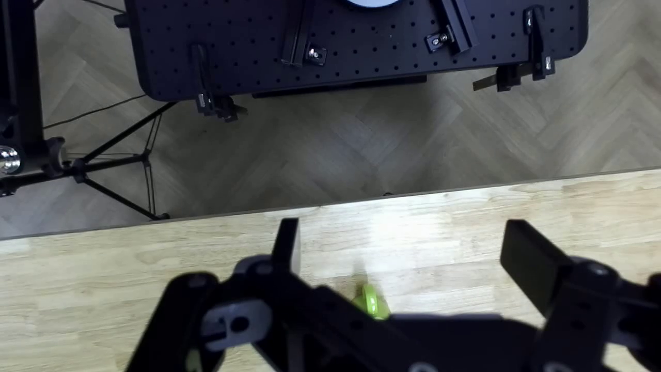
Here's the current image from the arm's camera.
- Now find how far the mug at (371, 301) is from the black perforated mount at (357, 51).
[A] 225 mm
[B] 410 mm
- B
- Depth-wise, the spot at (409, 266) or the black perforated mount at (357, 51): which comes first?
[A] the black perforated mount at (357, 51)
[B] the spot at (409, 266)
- A
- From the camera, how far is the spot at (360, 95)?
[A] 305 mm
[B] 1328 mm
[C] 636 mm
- B
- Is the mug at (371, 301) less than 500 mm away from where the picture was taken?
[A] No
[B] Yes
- A
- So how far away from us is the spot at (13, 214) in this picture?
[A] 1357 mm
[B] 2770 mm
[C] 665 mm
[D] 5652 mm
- A
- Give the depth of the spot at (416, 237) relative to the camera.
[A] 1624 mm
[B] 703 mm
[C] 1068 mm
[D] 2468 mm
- B
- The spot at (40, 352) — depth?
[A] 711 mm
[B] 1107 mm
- A
